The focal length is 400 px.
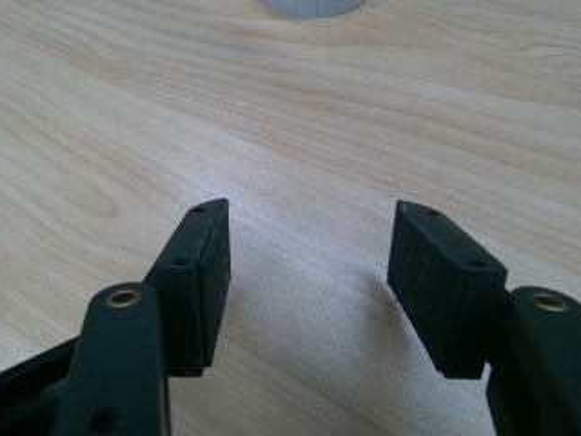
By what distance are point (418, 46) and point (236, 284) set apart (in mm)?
131

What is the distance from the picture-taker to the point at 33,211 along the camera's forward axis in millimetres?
125

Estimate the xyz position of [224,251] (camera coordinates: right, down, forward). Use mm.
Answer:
(-16, 8, 93)

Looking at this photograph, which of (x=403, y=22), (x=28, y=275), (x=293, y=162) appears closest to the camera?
(x=28, y=275)

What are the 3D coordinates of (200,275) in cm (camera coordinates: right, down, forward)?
(-1.6, 1.0, 7.1)

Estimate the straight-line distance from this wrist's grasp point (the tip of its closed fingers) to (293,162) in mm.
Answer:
35

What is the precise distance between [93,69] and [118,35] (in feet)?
0.081

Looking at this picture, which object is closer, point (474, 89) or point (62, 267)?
point (62, 267)

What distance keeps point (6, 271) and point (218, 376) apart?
0.235ft

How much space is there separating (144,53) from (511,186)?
0.504 feet

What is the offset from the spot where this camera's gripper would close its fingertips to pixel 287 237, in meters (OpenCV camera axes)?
(-0.006, -0.001, 0.008)

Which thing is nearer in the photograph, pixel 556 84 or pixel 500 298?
pixel 500 298

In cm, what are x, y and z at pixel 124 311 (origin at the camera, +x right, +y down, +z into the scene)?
(-2.7, 1.5, 6.2)

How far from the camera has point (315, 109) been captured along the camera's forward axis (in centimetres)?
15.0

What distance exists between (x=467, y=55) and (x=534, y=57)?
2.8 centimetres

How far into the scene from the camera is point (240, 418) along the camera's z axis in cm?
9.4

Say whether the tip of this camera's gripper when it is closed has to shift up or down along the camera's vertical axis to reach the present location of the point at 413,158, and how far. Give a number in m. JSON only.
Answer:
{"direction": "up", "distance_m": 0.027}

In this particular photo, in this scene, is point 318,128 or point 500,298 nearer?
point 500,298

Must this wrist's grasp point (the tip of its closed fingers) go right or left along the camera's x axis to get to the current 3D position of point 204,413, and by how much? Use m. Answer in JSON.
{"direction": "left", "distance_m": 0.026}

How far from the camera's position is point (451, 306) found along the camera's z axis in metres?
0.071

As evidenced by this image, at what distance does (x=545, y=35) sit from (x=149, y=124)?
0.175 metres

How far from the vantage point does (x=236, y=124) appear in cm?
14.6

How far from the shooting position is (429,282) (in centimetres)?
7.9

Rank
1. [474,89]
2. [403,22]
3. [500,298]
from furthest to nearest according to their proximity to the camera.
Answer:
[403,22] → [474,89] → [500,298]

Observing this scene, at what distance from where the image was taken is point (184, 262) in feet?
0.235

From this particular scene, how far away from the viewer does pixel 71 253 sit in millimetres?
117

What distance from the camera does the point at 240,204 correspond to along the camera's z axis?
12.7 cm
